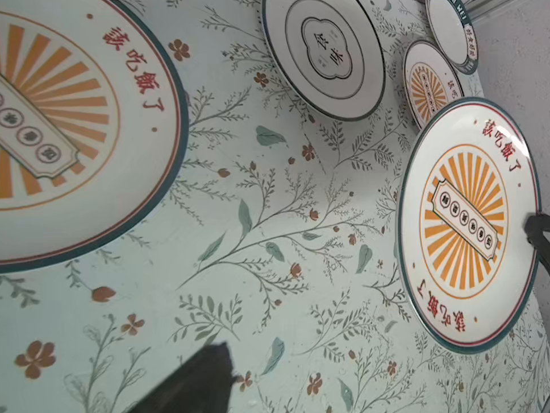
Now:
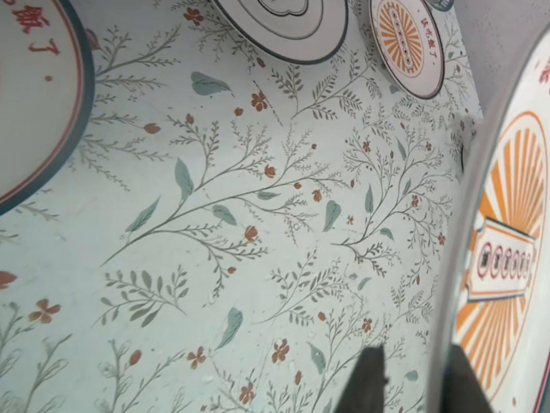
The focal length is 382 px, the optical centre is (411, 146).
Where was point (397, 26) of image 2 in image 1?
[426, 87]
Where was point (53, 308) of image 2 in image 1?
[139, 322]
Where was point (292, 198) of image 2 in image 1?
[331, 240]
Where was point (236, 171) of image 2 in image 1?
[286, 213]
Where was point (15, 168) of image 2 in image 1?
[126, 201]
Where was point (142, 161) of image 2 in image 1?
[215, 200]
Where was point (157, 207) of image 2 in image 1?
[222, 240]
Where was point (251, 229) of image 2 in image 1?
[296, 266]
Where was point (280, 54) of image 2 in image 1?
[327, 111]
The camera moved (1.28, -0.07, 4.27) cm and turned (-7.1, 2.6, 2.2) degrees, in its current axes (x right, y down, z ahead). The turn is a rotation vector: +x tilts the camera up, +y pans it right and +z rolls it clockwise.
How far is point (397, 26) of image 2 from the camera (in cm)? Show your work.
In image 1: (426, 87)
Lens distortion: small, but non-square pixels can throw off triangulation
Estimated depth ~ 55.6 cm
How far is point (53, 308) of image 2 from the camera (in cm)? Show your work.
In image 1: (139, 322)
Lens distortion: small, but non-square pixels can throw off triangulation
Estimated depth ~ 21.5 cm
